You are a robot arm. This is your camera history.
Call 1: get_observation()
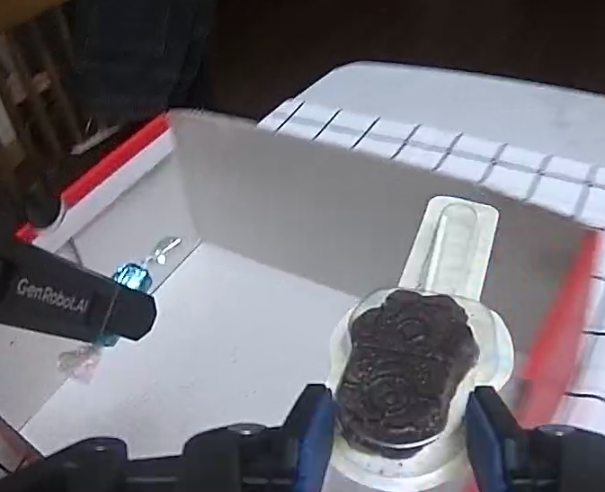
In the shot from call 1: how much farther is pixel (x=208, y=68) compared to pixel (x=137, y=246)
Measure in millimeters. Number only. 851
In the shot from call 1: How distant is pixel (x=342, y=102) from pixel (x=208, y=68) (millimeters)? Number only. 749
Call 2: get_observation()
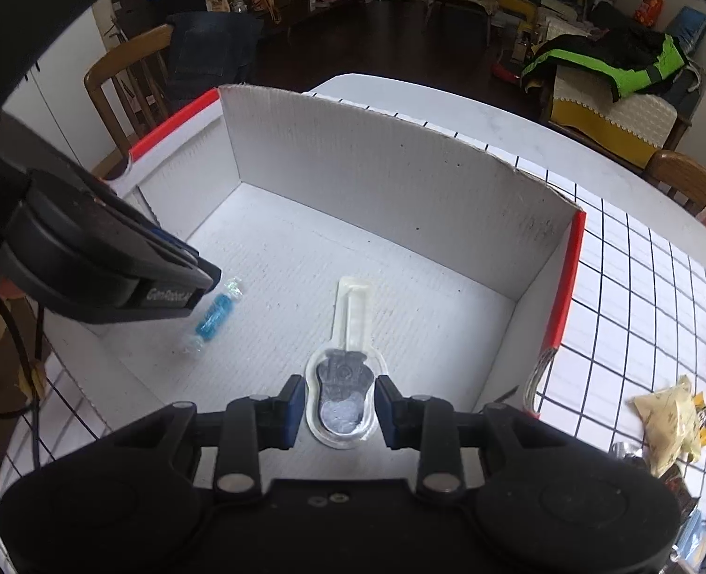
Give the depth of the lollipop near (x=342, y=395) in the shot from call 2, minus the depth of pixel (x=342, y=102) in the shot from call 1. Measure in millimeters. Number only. -384
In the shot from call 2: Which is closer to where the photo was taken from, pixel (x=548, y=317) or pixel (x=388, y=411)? pixel (x=388, y=411)
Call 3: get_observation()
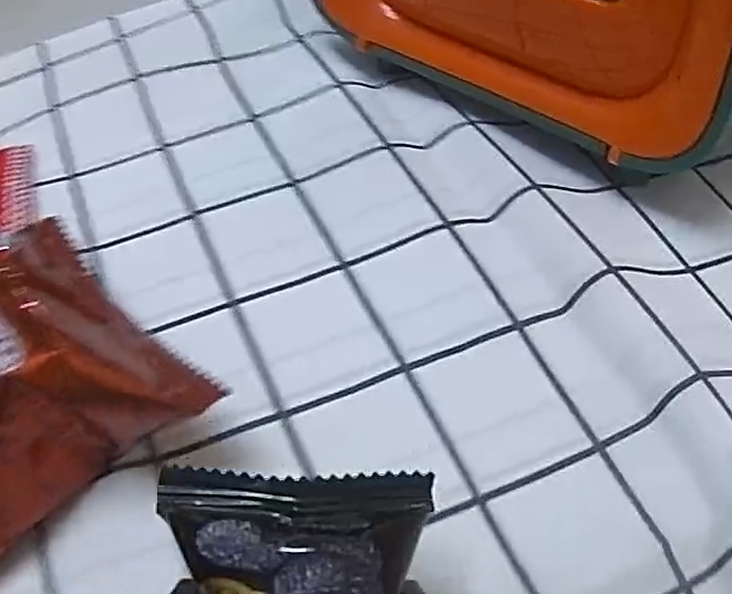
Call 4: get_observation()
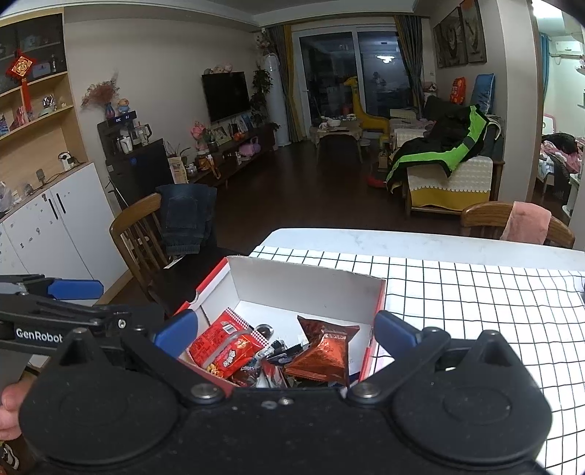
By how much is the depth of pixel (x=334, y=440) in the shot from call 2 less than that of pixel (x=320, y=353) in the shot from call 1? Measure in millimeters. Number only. 189
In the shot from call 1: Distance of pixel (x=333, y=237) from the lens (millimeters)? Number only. 394
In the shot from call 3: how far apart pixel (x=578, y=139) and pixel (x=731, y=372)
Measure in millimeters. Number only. 101
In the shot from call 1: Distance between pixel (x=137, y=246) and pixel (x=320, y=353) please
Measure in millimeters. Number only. 139
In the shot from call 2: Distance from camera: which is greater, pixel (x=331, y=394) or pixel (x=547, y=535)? pixel (x=331, y=394)
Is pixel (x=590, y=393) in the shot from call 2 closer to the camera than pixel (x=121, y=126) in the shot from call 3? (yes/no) Yes
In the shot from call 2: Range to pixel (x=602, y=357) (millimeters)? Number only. 227
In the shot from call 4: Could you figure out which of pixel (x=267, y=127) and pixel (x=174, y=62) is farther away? pixel (x=267, y=127)
